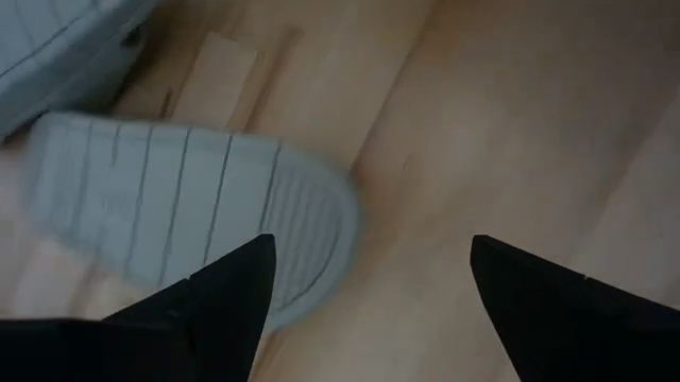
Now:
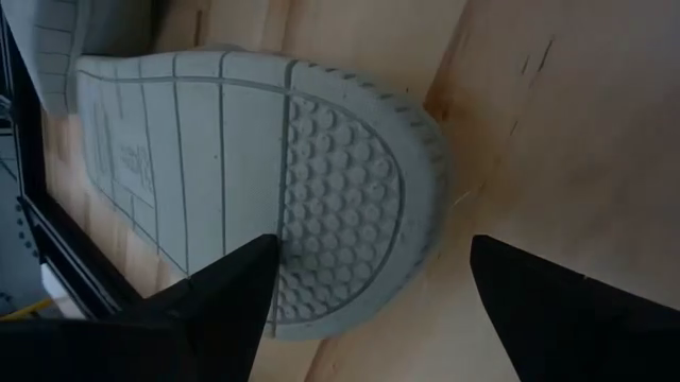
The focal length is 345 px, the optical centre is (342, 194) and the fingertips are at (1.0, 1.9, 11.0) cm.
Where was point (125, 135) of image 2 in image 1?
[111, 182]
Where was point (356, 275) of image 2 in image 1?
[305, 278]
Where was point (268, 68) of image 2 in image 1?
[264, 148]
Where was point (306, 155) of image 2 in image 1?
[281, 205]
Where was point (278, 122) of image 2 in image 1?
[265, 183]
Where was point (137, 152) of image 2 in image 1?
[125, 196]
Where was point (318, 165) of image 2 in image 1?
[287, 212]
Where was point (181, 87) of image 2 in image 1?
[191, 154]
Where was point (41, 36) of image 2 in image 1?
[14, 91]
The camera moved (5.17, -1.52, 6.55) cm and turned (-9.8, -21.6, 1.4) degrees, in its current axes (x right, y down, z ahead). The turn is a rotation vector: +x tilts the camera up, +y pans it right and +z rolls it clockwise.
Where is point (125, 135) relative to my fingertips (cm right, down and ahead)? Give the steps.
Same point in image 1: (111, 182)
Lens distortion: small
Without the rotation = (111, 182) rotated by (9.8, 21.6, -1.4) degrees = (264, 131)
Disparity in x = 264 − 125 = 139 px
Pixels from centre = 264 − 342 = -78 px
Depth = (focal length × move right − pixels from centre × move ahead) / disparity = (345 × 5.17 − (-78) × 6.55) / 139 = (1783.65 − (-510.9)) / 139 = 2294.55 / 139 = 16.5 cm
Right of the camera = (x − centre x) × depth / focal length = (125 − 342) × 16.5 / 345 = -10.4 cm
Down from the camera = (y − centre y) × depth / focal length = (135 − 194) × 16.5 / 345 = -2.8 cm
From the fingertips = (right, down, depth) − fingertips = (-10.4, -2.8, 16.5) − (1.0, 1.9, 11.0) = (-11.4, -4.7, 5.5) cm
Between the fingers? no
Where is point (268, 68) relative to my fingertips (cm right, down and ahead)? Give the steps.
Same point in image 1: (264, 148)
Lens distortion: small
Without the rotation = (264, 148) rotated by (9.8, 21.6, -1.4) degrees = (394, 87)
Disparity in x = 394 − 268 = 126 px
Pixels from centre = 394 − 342 = 52 px
Depth = (focal length × move right − pixels from centre × move ahead) / disparity = (345 × 5.17 − 52 × 6.55) / 126 = (1783.65 − 340.6) / 126 = 1443.05 / 126 = 11.5 cm
Right of the camera = (x − centre x) × depth / focal length = (268 − 342) × 11.5 / 345 = -2.5 cm
Down from the camera = (y − centre y) × depth / focal length = (68 − 194) × 11.5 / 345 = -4.2 cm
From the fingertips = (right, down, depth) − fingertips = (-2.5, -4.2, 11.5) − (1.0, 1.9, 11.0) = (-3.5, -6.1, 0.5) cm
Between the fingers? no
